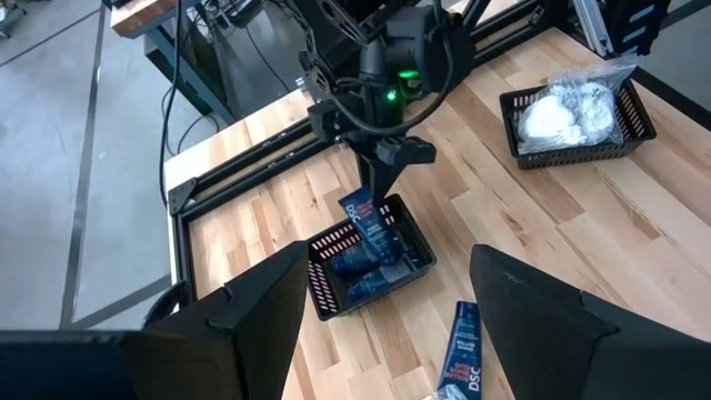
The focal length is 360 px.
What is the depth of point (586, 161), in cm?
47.5
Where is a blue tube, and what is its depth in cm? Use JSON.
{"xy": [462, 362], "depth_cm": 39.1}
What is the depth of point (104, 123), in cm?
277.6
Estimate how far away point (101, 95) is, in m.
3.034
